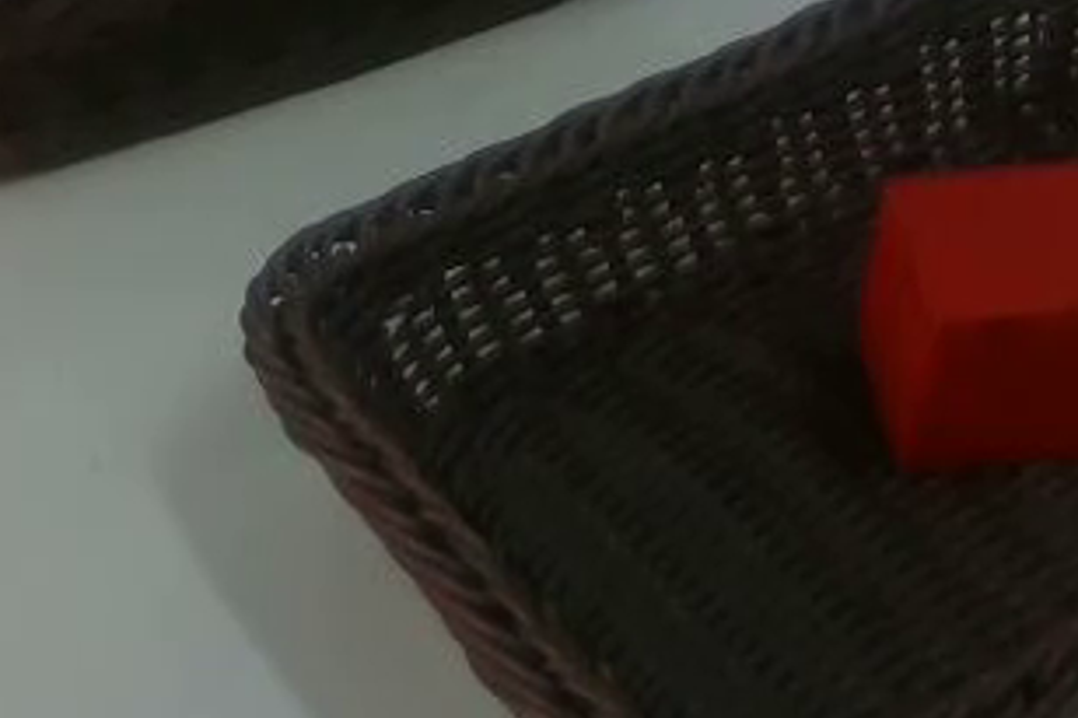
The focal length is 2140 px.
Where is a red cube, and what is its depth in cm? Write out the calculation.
Location: (1009, 288)
Edges: (997, 171), (1020, 461)
Span in the image = √((1020 - 997)² + (461 - 171)²) = 291 px
True span ≈ 6.7 cm
Distance = focal length · true span / span in the image = 2140 · 6.7 / 291 = 49.3 cm
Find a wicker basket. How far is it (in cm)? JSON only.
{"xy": [572, 369], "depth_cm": 53.0}
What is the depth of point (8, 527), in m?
0.52
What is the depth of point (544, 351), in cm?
52.9
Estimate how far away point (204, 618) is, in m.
0.50
